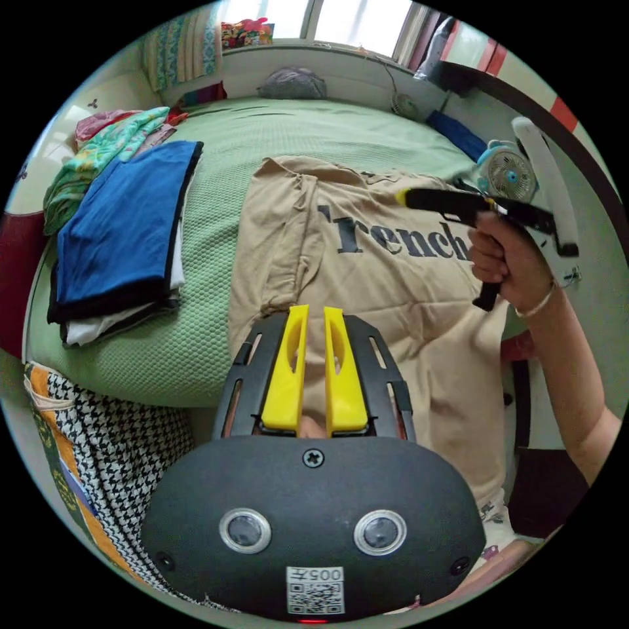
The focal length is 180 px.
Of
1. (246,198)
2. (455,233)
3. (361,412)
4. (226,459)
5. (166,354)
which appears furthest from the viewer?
(455,233)

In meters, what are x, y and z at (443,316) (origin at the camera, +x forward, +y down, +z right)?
(0.244, -0.004, 0.193)

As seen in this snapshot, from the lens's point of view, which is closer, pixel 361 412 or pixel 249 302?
pixel 361 412

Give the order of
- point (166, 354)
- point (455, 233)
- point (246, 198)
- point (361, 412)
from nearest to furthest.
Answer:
point (361, 412) < point (166, 354) < point (246, 198) < point (455, 233)

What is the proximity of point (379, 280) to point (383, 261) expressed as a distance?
35 mm

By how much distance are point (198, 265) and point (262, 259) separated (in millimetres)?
97

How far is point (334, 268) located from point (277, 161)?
0.864 ft

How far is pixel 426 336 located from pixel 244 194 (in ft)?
1.22

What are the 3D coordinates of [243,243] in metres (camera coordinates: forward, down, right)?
(0.229, -0.104, -0.104)

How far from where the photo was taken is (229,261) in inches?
9.01

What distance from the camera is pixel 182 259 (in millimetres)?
222

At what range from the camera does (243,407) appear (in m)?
0.07

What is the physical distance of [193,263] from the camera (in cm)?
22.3

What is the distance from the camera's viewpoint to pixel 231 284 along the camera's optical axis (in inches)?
8.57

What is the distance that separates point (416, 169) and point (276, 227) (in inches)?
18.74

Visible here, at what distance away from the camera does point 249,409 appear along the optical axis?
0.212 feet

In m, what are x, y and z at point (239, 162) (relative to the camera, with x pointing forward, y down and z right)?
(0.278, -0.327, -0.165)

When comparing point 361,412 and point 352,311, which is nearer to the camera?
point 361,412

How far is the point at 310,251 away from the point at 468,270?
1.001ft

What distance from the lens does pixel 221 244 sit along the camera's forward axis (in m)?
0.23

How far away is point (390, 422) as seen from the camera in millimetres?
62

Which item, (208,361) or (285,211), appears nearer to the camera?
(208,361)

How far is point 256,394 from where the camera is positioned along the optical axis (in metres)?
0.07
